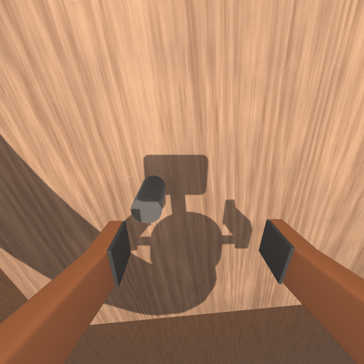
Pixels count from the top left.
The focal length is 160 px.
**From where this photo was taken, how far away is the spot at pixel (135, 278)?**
22.0 cm

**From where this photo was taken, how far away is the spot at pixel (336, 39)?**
11.6 cm

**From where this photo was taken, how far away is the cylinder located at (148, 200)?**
11.8 cm

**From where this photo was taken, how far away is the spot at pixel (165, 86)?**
12.5 cm

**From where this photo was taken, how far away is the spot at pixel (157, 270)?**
21.5 cm

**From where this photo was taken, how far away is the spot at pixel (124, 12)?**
10.7 cm

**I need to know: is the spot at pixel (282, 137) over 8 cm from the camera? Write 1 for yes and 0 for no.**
1

